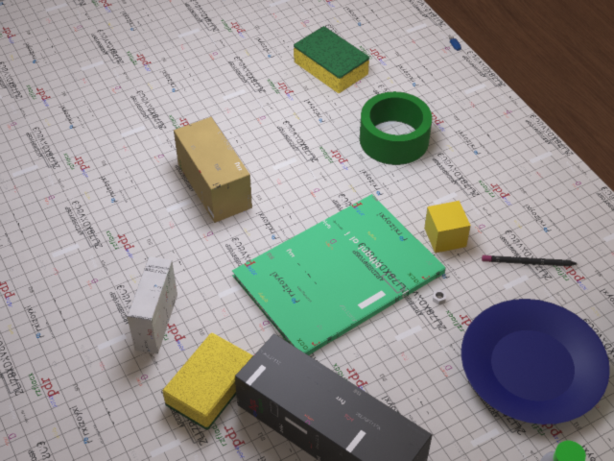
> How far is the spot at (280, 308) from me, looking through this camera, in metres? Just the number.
1.27
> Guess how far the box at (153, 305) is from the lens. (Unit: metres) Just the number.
1.19
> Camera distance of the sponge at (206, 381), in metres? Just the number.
1.17
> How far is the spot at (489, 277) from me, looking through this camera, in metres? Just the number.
1.31
